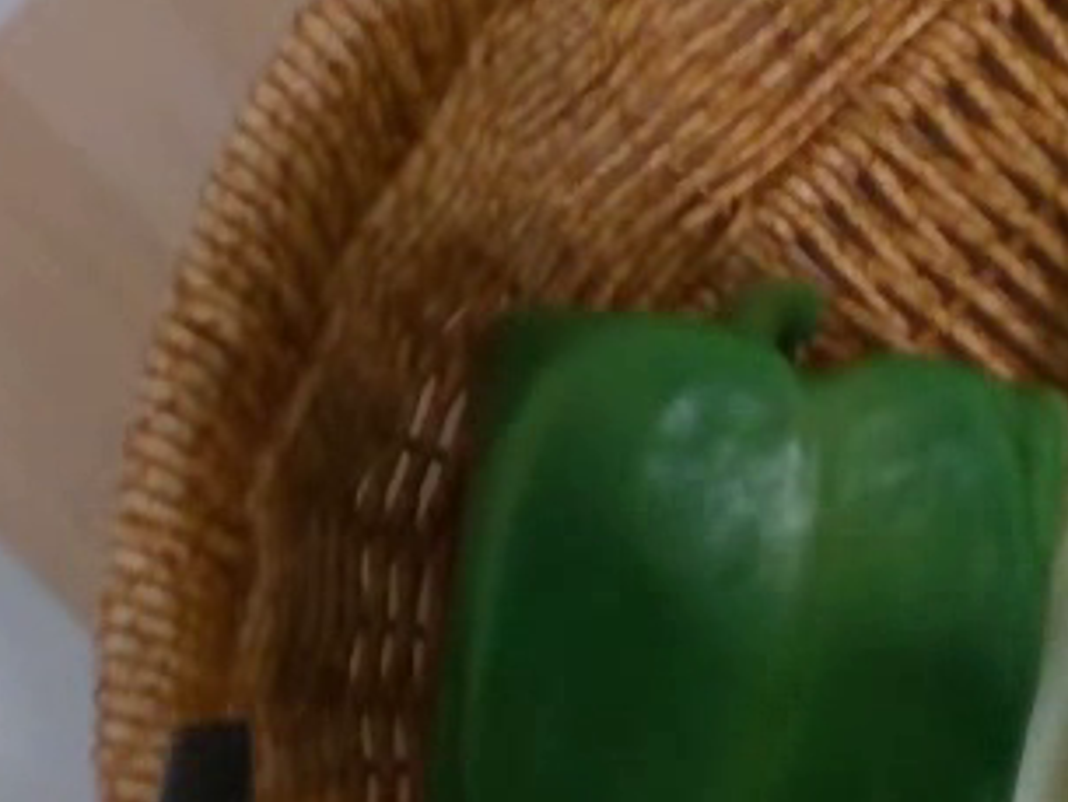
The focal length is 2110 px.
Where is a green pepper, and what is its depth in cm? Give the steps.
Position in the image: (737, 677)
Edges: (445, 636), (1024, 721)
Size in the image = √((1024 − 445)² + (721 − 636)²) = 585 px
Real size ≈ 5.8 cm
Depth = focal length × real size / size in the image = 2110 × 5.8 / 585 = 20.9 cm
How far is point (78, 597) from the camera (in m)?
0.289
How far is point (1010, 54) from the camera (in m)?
0.274
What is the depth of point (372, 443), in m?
0.259
